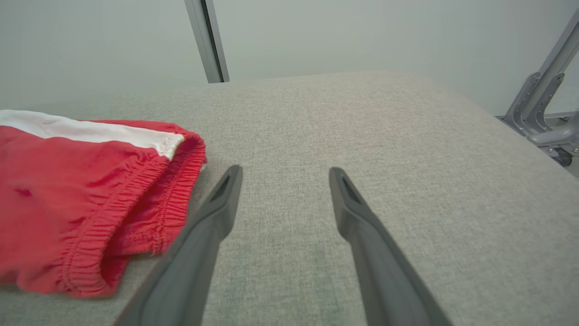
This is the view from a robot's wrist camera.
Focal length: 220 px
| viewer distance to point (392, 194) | 0.170 m |
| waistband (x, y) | (149, 204) |
